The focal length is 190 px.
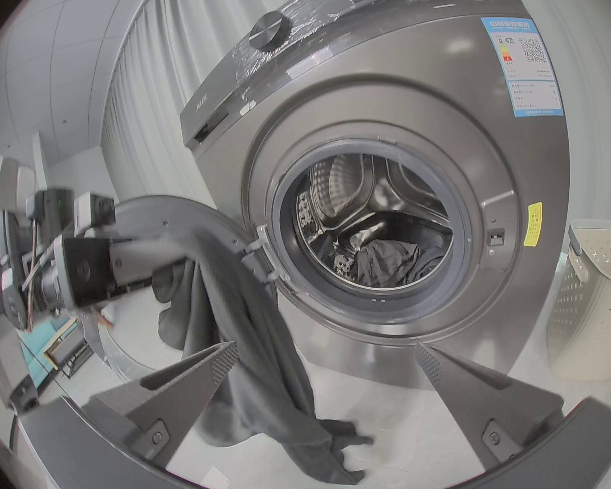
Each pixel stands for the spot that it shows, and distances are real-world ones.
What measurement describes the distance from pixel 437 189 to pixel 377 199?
33.6cm

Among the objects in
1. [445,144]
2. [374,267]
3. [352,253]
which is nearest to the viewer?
[445,144]

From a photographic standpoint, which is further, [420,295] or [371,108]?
[420,295]

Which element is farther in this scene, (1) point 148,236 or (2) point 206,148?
(2) point 206,148

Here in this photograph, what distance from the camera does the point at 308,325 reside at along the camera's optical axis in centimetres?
46.5

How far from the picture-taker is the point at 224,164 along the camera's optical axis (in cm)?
34.0

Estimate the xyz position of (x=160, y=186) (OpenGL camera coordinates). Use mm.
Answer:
(-1435, 569, -1605)

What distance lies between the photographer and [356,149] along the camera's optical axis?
0.213 meters

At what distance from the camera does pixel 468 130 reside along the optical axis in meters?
0.138

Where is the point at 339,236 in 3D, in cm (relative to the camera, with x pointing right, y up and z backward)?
(11.9, 2.8, -66.7)

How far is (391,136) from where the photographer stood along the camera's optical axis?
0.188m

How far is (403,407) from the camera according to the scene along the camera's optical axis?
1.230 feet

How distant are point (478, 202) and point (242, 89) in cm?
35.3

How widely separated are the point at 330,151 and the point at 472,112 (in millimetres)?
170

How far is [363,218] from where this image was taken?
572mm

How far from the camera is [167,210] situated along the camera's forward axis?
29.6cm

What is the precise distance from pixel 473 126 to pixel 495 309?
0.846ft

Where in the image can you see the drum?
[336, 187]
